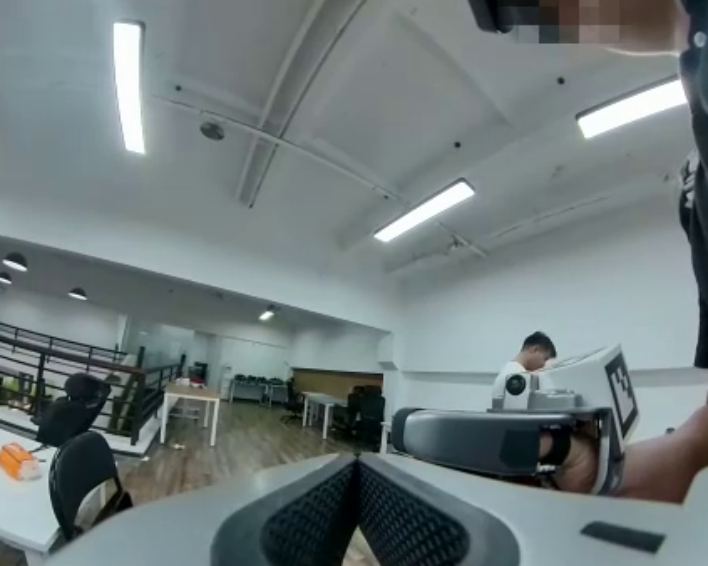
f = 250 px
What's the camera's distance to the point at <404, 404>? Measure in meters.

3.72 metres.

What's the camera's distance to the point at <486, 365>? Measure in meters.

2.79 metres.

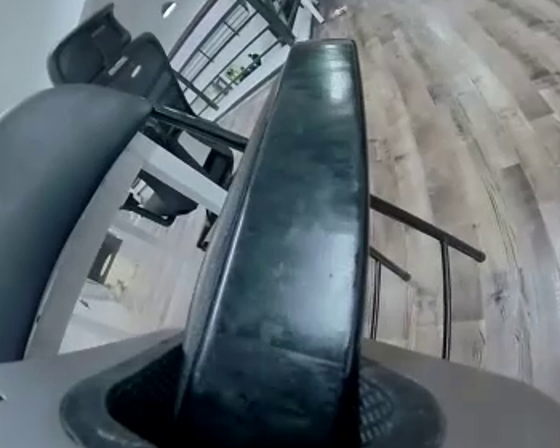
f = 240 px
What's the camera's distance to the point at <432, 298>? Measure in meters.

0.60 metres.

What's the camera's distance to the point at <244, 92>? Measure in meters.

2.58 metres.

